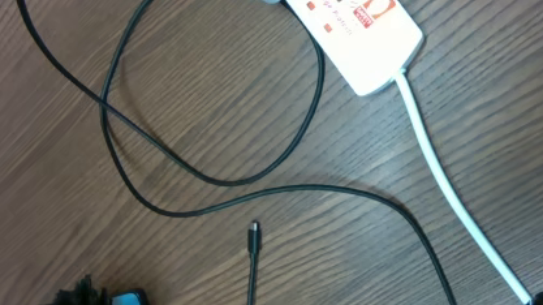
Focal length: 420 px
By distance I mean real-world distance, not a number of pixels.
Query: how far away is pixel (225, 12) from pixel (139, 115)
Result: 13.1 cm
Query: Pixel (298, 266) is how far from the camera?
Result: 37.3 cm
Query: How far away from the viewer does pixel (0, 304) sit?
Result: 53.2 cm
